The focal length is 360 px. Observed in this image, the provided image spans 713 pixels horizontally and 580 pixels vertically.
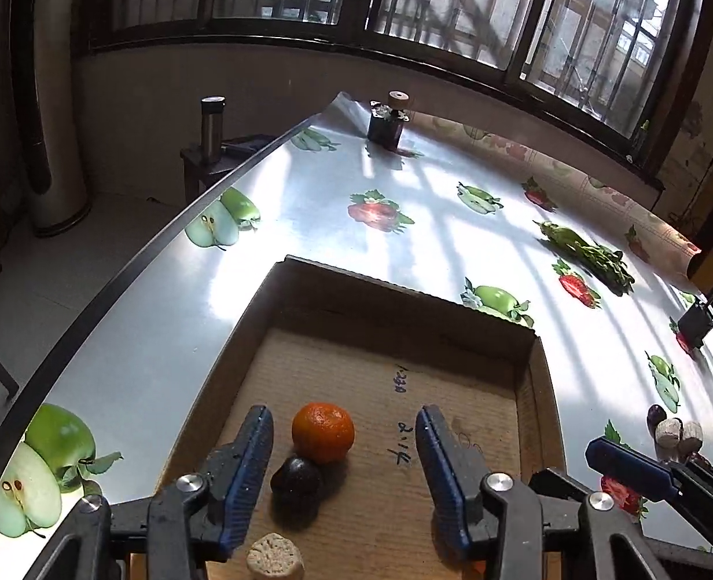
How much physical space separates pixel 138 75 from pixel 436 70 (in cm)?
123.0

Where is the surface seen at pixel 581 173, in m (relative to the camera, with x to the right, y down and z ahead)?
(0.444, -0.239, 0.576)

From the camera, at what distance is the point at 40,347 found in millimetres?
885

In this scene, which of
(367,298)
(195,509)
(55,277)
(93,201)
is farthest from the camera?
(93,201)

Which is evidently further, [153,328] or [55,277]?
[55,277]

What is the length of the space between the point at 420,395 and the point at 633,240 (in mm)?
676

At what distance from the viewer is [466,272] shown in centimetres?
34.9

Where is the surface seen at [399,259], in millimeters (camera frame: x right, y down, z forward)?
(41, -29, 340)

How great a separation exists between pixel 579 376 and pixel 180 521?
33.0cm

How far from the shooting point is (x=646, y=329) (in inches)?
14.68

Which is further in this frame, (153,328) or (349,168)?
(349,168)

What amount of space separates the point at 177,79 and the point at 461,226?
1383 millimetres

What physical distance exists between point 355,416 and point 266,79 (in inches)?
51.79

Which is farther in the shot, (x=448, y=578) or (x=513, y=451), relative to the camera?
(x=513, y=451)

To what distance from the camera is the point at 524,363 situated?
25.0 cm

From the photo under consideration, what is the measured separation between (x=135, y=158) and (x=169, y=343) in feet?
5.455

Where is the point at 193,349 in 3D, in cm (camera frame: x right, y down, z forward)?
(-10.8, 3.8, 21.6)

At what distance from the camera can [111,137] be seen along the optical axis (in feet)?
4.342

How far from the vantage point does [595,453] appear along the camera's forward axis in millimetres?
139

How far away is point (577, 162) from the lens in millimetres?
1099

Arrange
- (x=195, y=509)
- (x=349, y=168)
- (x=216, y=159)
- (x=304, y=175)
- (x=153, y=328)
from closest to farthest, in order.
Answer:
1. (x=195, y=509)
2. (x=153, y=328)
3. (x=304, y=175)
4. (x=349, y=168)
5. (x=216, y=159)

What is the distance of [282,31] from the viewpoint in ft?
3.647

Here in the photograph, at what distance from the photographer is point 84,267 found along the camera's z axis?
3.922ft
